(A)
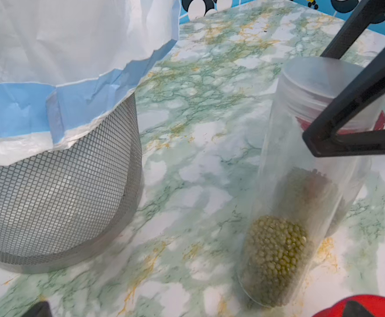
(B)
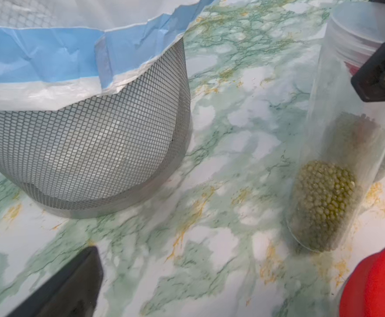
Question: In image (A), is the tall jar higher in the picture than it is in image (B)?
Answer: no

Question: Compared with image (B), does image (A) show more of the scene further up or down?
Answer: up

